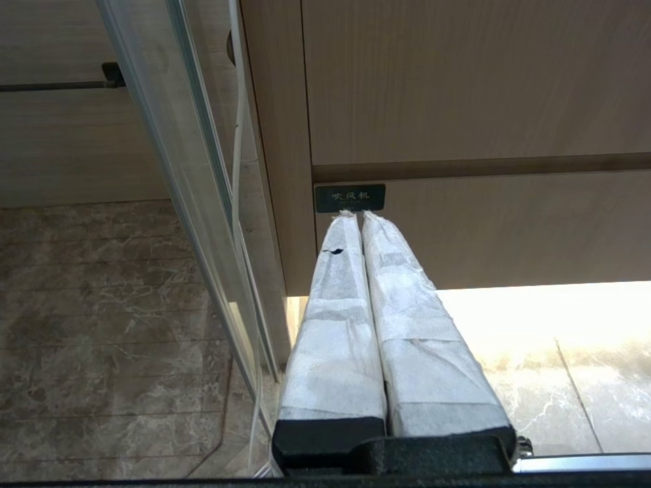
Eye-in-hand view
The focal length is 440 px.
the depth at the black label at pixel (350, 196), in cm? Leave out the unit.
62.2
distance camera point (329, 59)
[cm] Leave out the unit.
46.5
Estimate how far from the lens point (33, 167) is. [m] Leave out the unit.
1.132
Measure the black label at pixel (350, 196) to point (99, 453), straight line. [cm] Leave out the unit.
64.9
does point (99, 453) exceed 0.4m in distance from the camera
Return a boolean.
true
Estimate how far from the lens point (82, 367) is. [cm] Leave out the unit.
88.1
